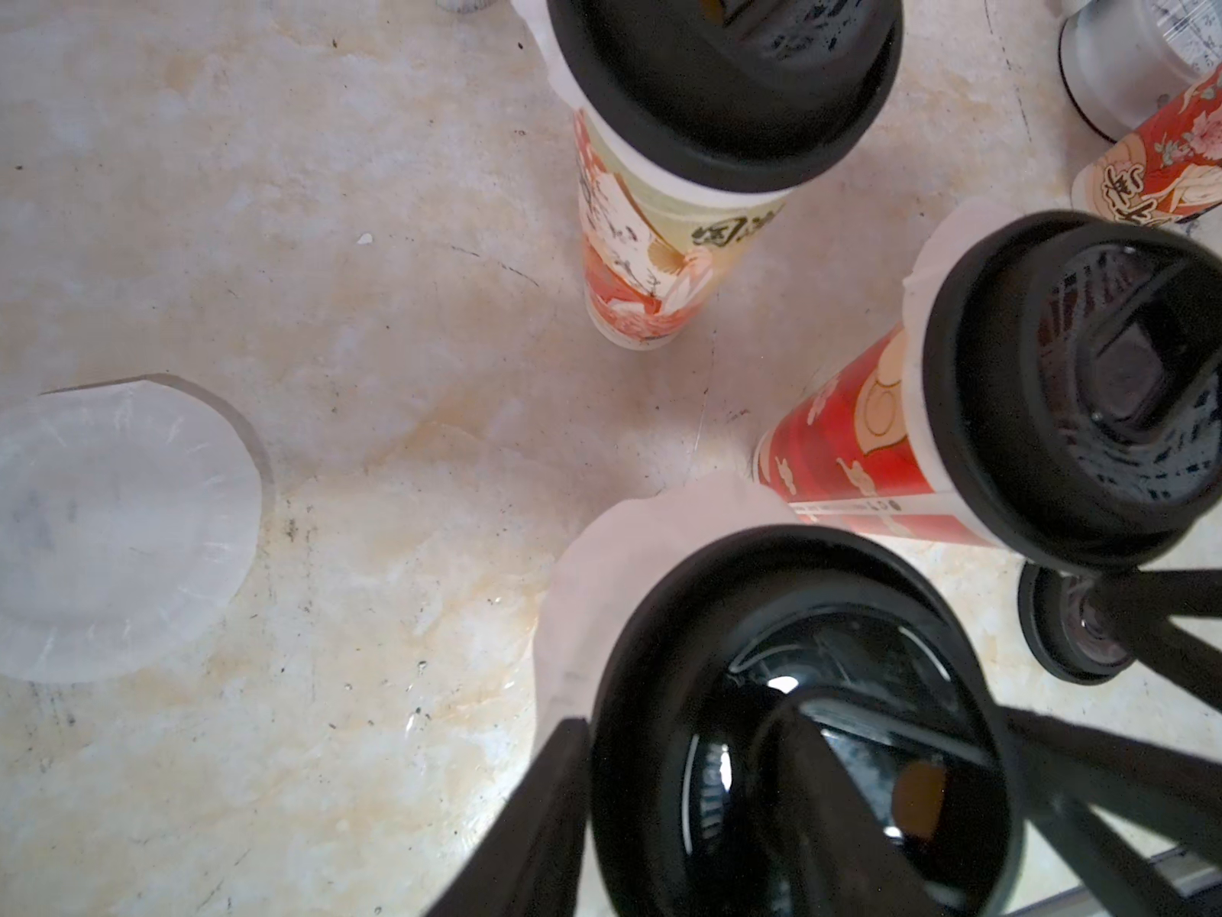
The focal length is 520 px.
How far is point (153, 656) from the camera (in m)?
0.214
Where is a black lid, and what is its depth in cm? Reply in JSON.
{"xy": [742, 90], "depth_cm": 10.8}
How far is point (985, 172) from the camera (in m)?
0.364
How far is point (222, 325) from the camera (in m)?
0.243
